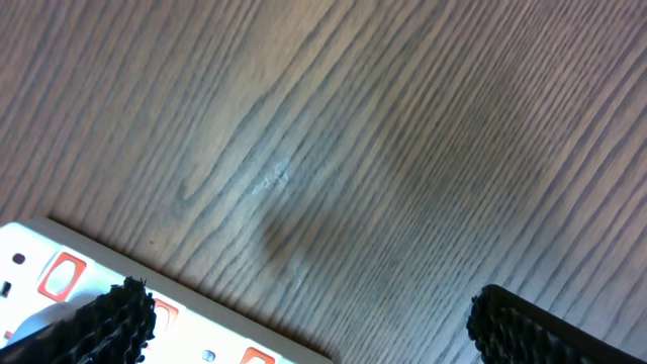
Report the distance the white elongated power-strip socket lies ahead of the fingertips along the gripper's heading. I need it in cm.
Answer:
5.9
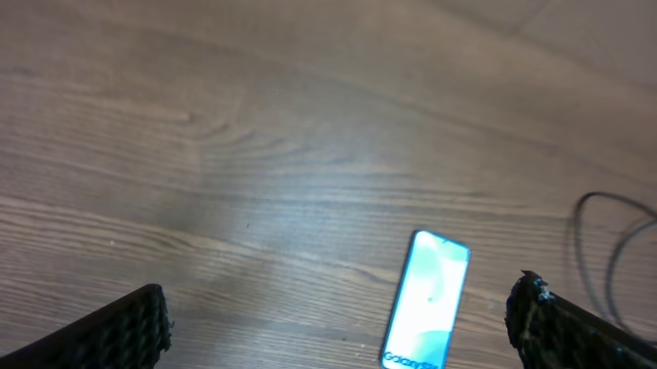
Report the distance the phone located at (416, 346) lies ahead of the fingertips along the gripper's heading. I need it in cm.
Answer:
17.9
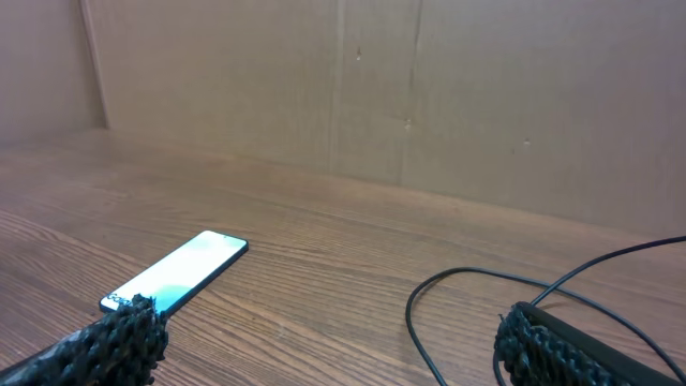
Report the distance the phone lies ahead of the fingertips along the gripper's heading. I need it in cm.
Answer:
24.0
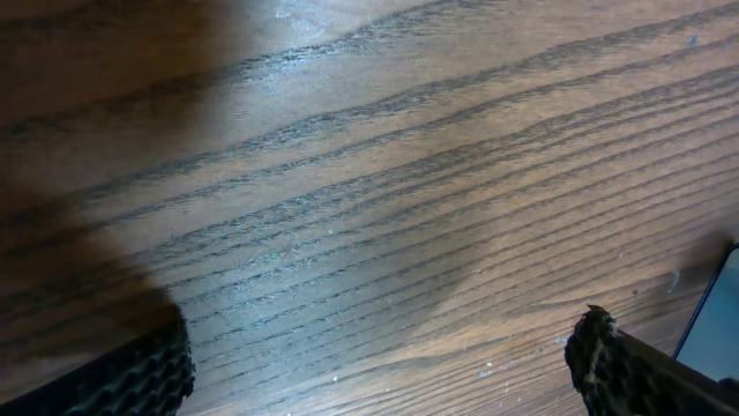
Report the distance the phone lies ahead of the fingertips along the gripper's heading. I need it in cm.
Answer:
9.8
